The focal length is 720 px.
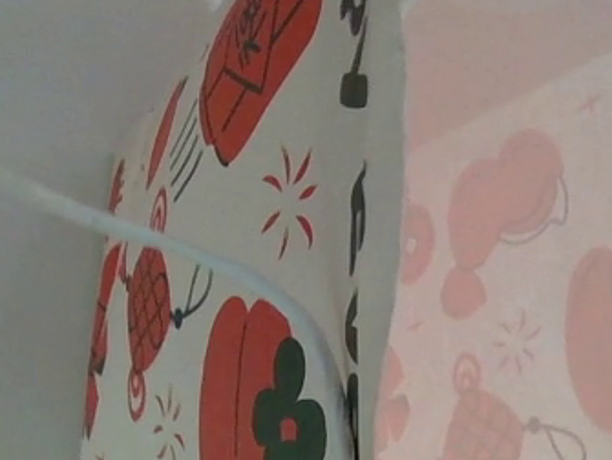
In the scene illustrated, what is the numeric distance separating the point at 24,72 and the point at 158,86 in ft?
0.19

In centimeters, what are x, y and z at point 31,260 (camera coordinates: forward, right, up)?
(31.4, -11.7, -1.3)

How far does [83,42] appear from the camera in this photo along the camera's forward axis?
33.5 cm

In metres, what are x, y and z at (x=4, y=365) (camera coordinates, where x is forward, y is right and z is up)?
(0.304, -0.127, -0.057)

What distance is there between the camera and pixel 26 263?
313 millimetres

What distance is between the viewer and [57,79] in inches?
12.93

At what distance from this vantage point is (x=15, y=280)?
310 mm

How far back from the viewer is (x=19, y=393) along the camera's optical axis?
0.30 metres

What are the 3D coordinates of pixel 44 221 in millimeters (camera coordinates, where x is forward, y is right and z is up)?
(318, -113, 3)

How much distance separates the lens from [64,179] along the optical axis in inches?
12.78

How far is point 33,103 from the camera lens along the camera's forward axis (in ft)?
1.06

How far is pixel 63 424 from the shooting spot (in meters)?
0.31

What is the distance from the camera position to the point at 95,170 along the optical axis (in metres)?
0.33
